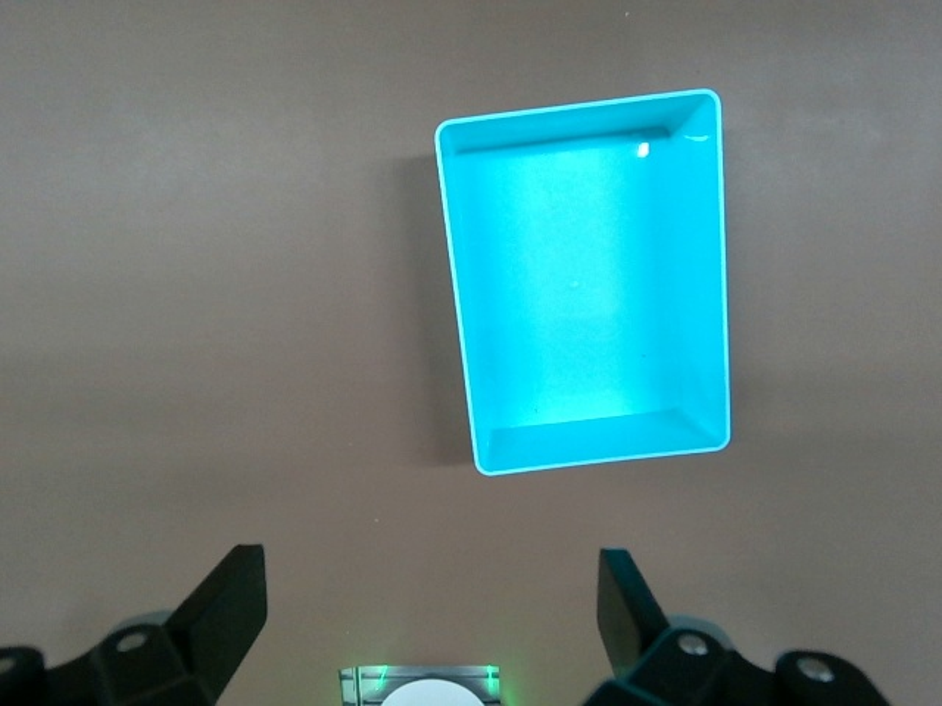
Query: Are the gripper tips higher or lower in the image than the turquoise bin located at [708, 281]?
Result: lower
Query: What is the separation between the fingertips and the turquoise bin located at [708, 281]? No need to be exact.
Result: about 44cm
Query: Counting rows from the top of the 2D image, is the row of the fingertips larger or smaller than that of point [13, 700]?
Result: smaller
